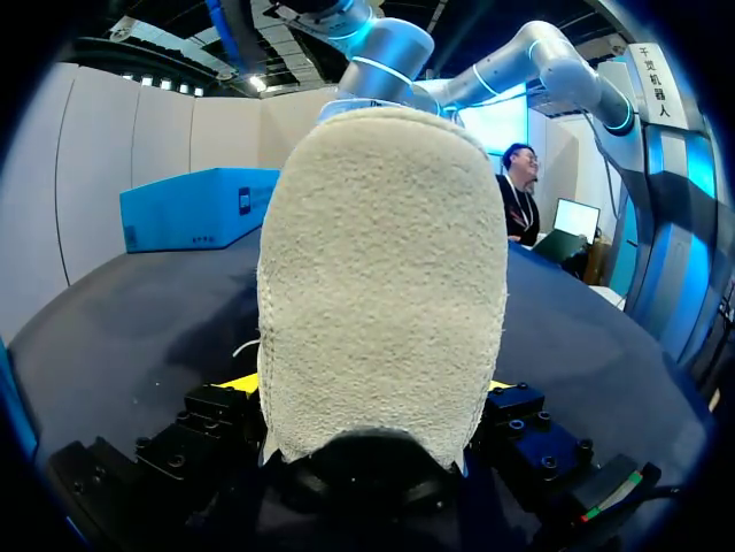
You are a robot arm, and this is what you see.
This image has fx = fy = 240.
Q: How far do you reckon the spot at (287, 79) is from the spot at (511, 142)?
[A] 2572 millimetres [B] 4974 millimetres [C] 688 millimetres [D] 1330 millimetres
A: B
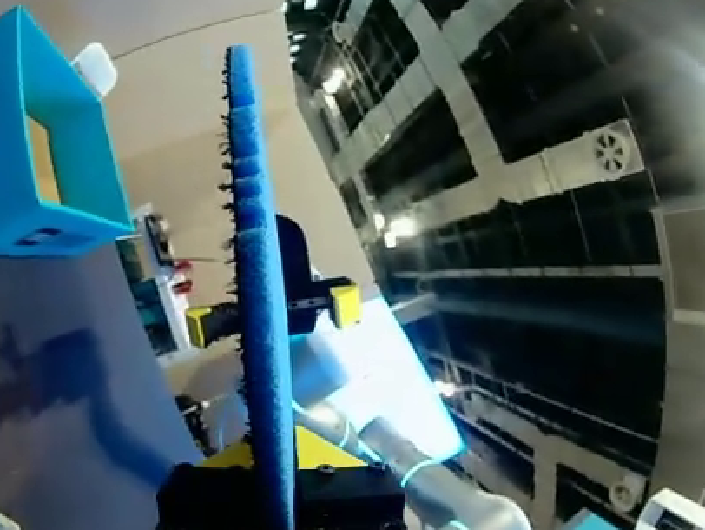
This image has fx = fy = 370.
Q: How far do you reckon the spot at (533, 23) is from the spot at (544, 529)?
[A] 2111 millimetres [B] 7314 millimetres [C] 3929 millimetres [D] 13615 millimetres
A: B
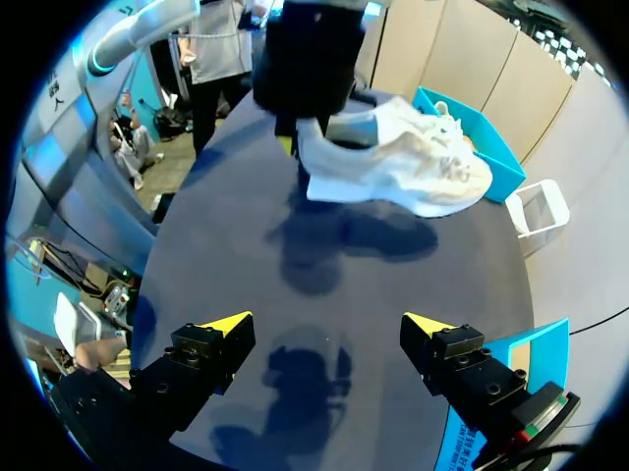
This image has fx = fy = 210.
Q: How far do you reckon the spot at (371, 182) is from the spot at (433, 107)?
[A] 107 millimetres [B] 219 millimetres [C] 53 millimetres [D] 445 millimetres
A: D
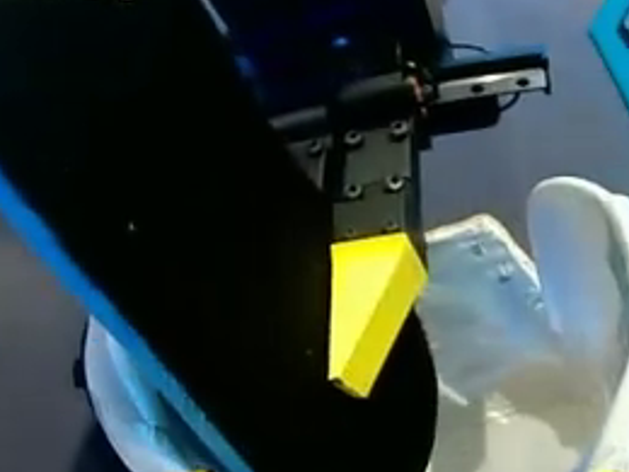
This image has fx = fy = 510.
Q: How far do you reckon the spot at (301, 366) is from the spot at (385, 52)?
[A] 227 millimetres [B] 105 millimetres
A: B
